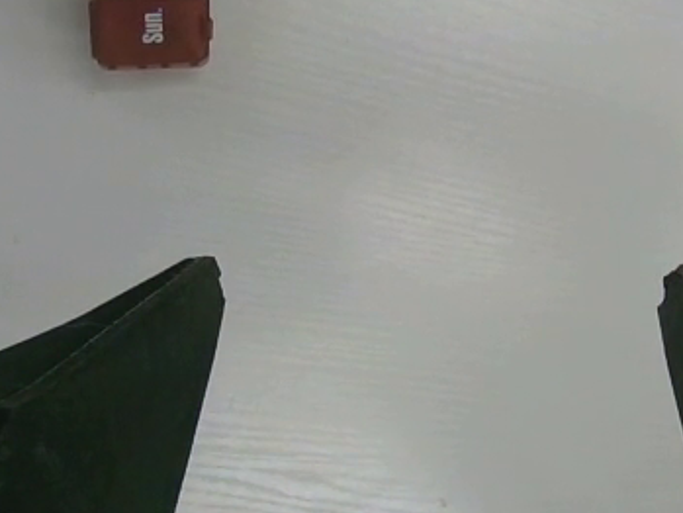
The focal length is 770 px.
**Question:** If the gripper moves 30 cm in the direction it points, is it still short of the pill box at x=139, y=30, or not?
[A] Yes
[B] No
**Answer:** B

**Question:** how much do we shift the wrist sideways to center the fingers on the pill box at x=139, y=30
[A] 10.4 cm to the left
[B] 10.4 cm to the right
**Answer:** A

